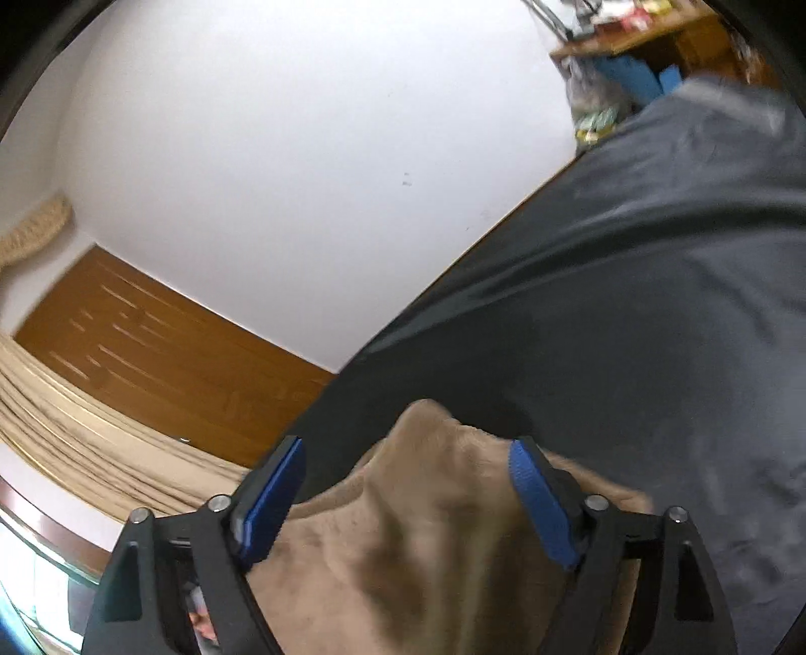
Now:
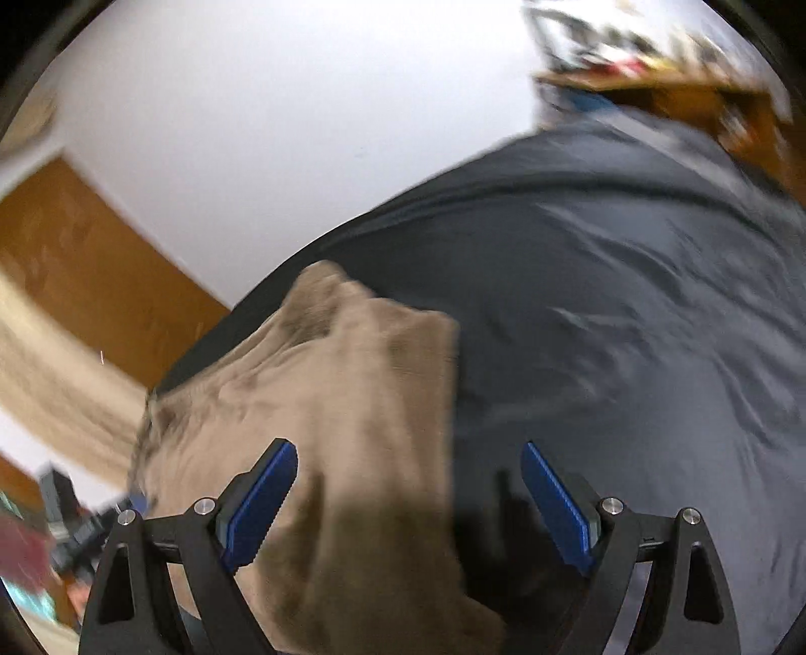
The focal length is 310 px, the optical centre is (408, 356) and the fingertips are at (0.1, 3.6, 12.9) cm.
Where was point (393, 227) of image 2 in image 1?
[486, 307]
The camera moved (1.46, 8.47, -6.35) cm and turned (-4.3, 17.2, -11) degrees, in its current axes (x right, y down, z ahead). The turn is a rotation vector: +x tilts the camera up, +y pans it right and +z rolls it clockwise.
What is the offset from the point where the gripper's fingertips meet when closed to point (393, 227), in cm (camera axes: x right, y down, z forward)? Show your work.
In image 1: (486, 307)
Lens distortion: too large to triangulate
Depth ≈ 30.4 cm
Right of the camera ≈ -1.6 cm
Down from the camera ≈ -13.5 cm
From the fingertips = (right, down, depth) − fingertips = (-1.6, -13.5, 30.4) − (0.1, 3.6, 12.9) = (-1.7, -17.1, 17.5) cm
Between the fingers? no
